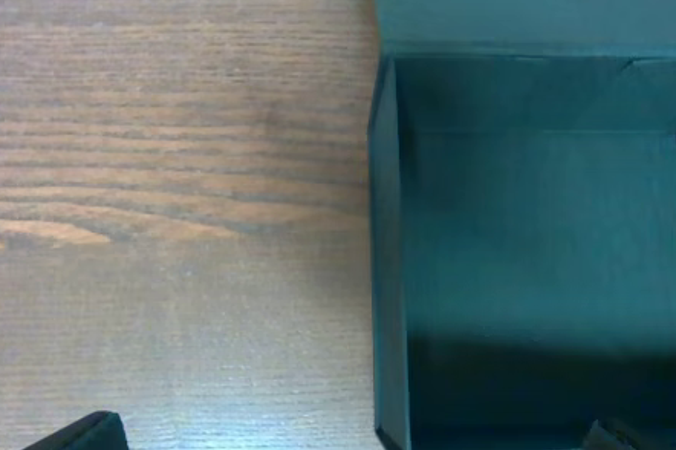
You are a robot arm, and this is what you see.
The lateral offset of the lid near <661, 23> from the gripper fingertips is 16 cm right.
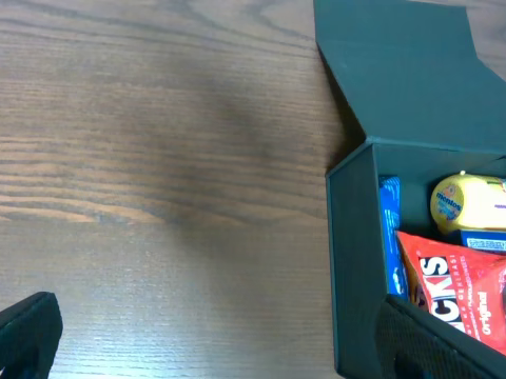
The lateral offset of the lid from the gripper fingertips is 21 cm right.
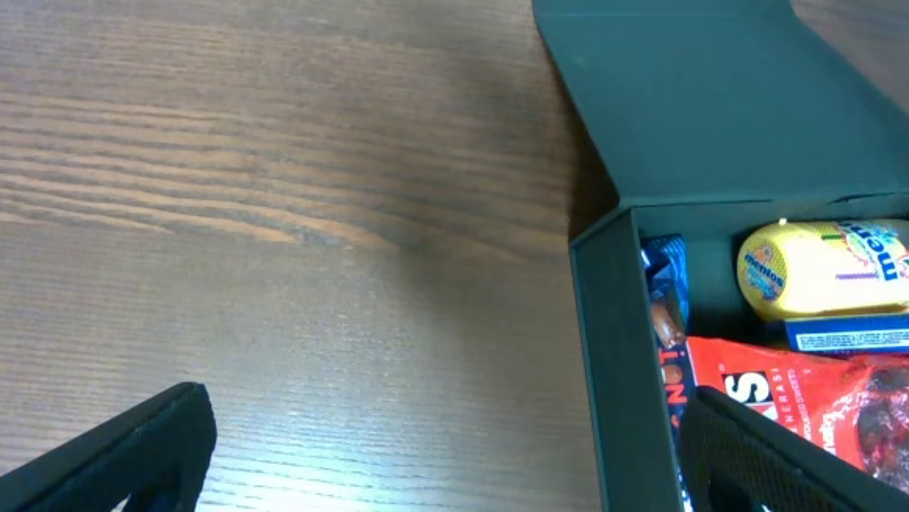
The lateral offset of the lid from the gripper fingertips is 17 cm right.
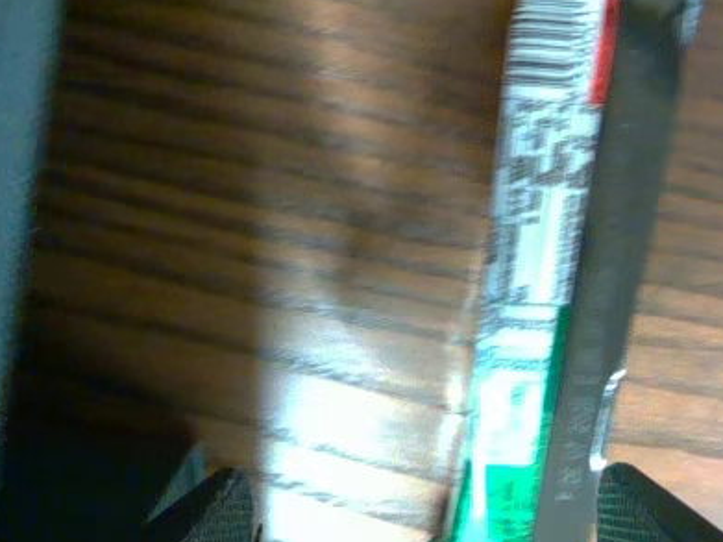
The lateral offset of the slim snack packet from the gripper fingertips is 3 cm right.
